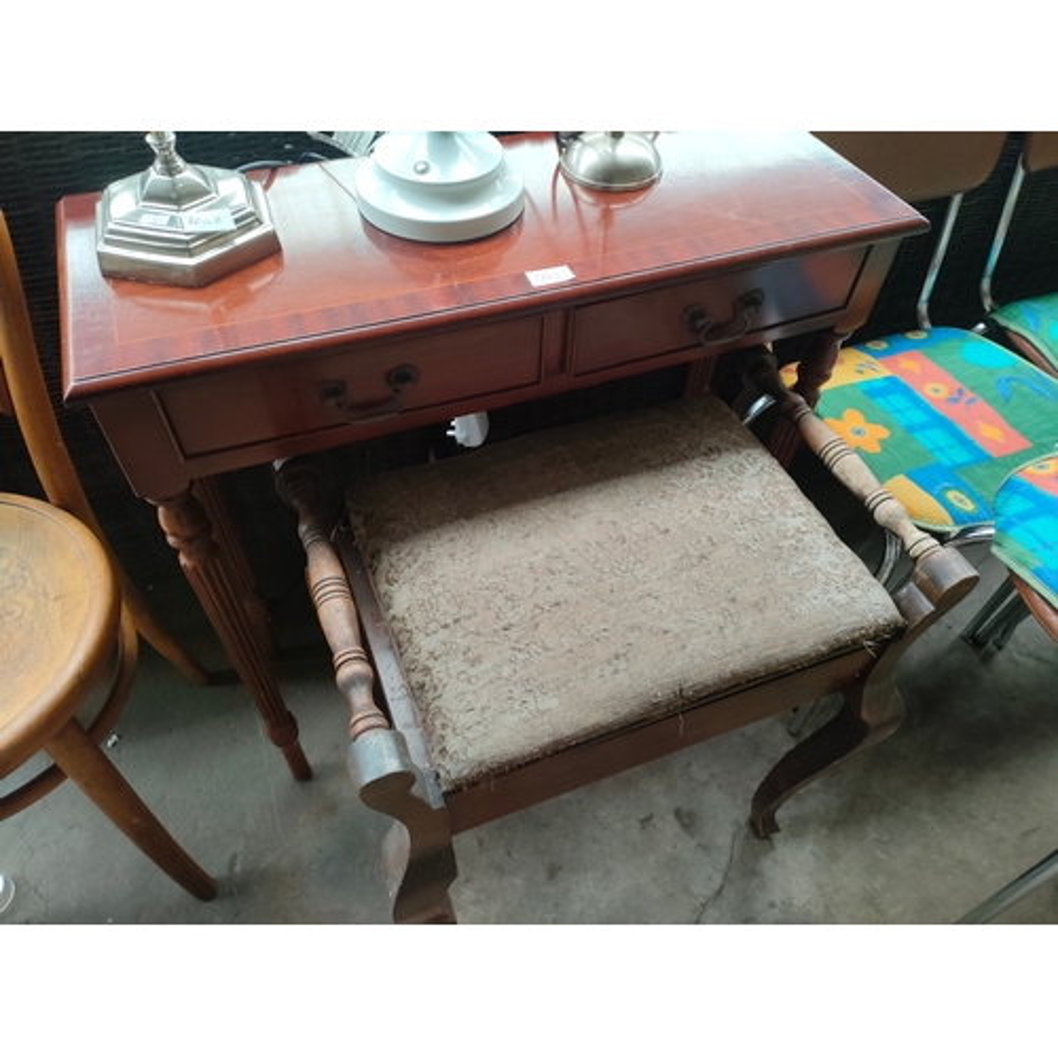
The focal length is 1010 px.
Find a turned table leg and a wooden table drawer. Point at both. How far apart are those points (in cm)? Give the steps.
Turned table leg: at (231, 618), depth ≈ 120.6 cm
Wooden table drawer: at (352, 386), depth ≈ 100.0 cm
Offset across the image ≈ 30.7 cm
Depth offset = 120.6 - 100.0 = 20.6 cm
Distance = √(offset across the image² + depth offset²) = √(30.7² + 20.6²) = 37.0 cm
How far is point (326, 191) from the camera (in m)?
1.08
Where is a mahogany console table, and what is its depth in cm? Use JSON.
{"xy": [458, 324], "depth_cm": 96.7}
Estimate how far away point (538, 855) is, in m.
1.45
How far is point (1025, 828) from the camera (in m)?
1.50
